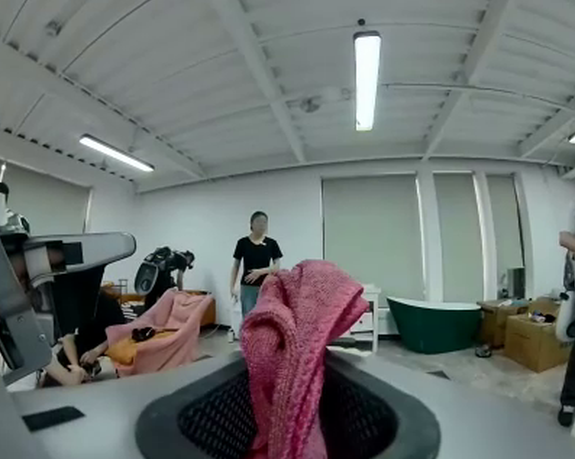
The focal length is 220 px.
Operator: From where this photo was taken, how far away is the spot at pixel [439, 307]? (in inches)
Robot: about 86.2 inches
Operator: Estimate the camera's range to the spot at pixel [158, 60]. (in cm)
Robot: about 155.1 centimetres
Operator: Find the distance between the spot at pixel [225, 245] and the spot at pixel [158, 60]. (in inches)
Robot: about 109.6 inches
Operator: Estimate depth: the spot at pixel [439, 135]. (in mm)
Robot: about 2322 millimetres
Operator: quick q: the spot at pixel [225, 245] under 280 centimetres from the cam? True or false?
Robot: false
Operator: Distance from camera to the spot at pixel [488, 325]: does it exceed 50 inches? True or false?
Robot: true
